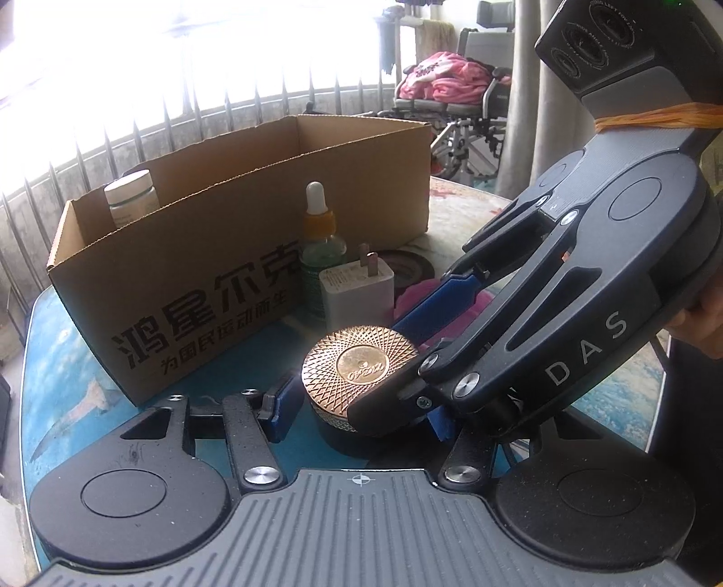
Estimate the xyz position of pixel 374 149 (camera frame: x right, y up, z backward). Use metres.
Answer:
(0.005, 0.107, -0.224)

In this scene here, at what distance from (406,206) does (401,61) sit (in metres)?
1.78

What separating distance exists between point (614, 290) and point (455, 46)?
6.889 feet

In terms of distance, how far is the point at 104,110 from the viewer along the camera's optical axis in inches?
36.34

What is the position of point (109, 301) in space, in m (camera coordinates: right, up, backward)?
(-0.130, -0.001, -0.136)

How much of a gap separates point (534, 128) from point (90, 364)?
1.18m

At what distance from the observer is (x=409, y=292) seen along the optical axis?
0.23 metres

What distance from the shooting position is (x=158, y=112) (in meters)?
1.08

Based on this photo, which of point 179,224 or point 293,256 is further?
point 293,256

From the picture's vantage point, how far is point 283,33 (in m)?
1.17

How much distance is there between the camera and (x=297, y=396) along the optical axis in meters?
0.13

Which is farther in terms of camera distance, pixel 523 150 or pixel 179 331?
pixel 523 150

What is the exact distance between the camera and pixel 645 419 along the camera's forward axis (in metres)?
0.14

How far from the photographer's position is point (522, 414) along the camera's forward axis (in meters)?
0.07

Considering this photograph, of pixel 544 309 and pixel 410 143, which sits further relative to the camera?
pixel 410 143

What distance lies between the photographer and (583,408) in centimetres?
15.6

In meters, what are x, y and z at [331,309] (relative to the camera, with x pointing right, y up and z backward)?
(-0.020, -0.006, -0.191)

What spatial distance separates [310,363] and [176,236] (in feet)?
0.32

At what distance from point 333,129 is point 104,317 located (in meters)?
0.30

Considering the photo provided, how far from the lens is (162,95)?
1.05 m

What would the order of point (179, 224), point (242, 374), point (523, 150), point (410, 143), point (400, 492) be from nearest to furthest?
point (400, 492)
point (179, 224)
point (242, 374)
point (410, 143)
point (523, 150)

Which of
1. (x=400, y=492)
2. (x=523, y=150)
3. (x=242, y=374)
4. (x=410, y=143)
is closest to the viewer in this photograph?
(x=400, y=492)

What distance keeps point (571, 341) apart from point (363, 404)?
0.222ft
